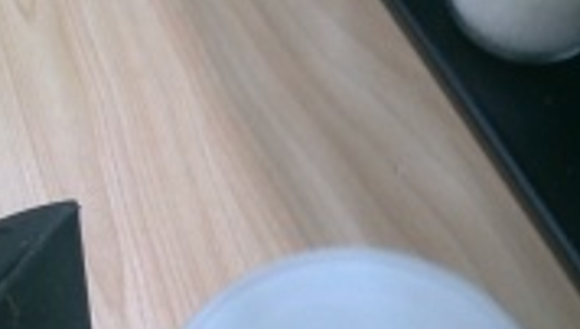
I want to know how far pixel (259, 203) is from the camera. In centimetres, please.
Its depth is about 25.3cm.
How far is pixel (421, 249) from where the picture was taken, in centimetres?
Pixel (421, 249) sits about 24.4cm away.
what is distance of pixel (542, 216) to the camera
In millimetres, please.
Pixel (542, 216) sits about 240mm away.
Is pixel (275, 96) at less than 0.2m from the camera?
no
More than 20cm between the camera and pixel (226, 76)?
yes
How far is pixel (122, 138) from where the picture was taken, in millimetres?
267mm or so.
